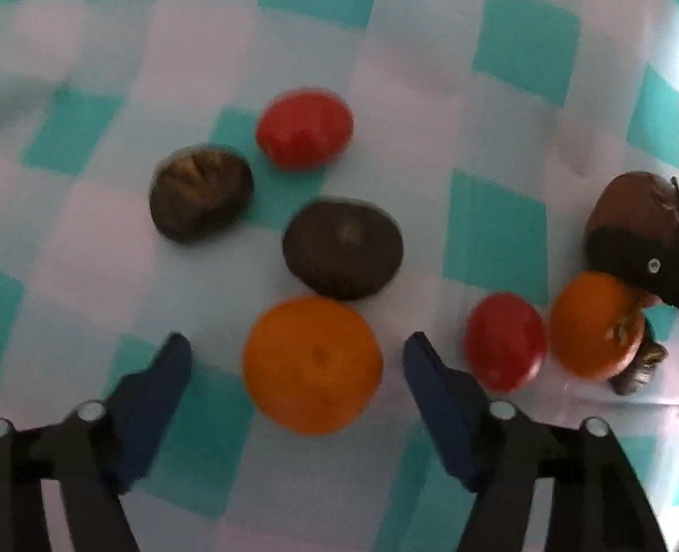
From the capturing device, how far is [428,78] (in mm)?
157

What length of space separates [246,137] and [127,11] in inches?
4.42

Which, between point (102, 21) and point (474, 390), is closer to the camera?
point (474, 390)

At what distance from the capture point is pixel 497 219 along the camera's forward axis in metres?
0.155

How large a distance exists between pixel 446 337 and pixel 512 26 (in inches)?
6.41

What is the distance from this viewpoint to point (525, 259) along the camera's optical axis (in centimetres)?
15.1

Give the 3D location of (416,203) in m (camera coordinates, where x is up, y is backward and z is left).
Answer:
(0.031, -0.152, -0.034)

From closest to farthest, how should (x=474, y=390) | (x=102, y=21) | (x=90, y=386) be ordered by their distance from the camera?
(x=474, y=390), (x=90, y=386), (x=102, y=21)

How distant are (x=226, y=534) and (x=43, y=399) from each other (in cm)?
9.2

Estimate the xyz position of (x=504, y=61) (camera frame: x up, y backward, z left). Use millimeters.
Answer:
(111, -150, -92)

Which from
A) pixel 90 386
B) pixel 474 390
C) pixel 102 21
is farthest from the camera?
pixel 102 21

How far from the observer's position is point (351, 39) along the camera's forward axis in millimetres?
149

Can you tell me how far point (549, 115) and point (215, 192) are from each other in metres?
0.180

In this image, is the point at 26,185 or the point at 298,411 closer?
the point at 298,411

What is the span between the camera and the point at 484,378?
0.385 ft

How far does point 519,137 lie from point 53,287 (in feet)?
0.783

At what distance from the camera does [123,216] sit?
0.132 m

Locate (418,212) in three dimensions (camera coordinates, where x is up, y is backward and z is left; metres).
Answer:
(0.027, -0.151, -0.035)

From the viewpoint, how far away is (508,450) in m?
0.065

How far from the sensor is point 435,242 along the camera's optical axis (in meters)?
0.147

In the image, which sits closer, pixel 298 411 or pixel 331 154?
pixel 298 411

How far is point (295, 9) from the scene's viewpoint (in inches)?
5.54

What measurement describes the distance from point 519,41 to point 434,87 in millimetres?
60
